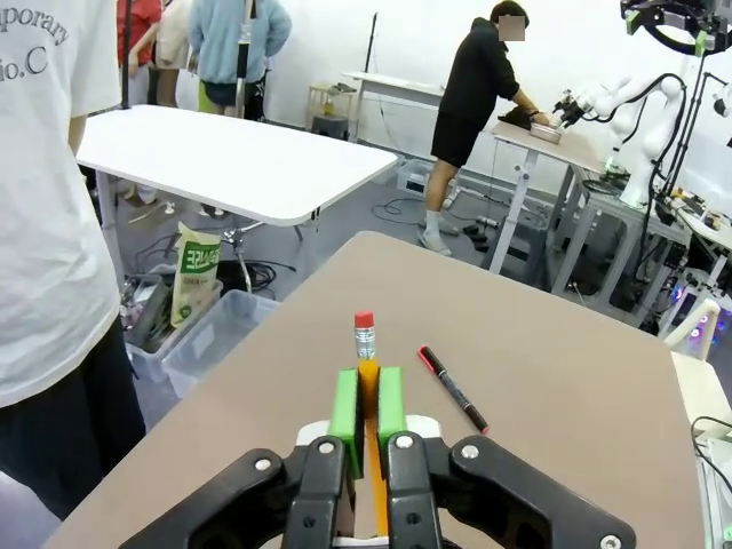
<question>Which lies at the greater depth: point column 158, row 223 or point column 307, row 504?</question>
<answer>point column 158, row 223</answer>
<question>Roughly how far is point column 628, row 487 from point column 350, row 269 in the actual scene in m?</question>
<answer>0.485 m</answer>
<question>I want to know how far point column 406, row 396 is from the camera. Give it in m.</question>
<answer>0.440 m</answer>
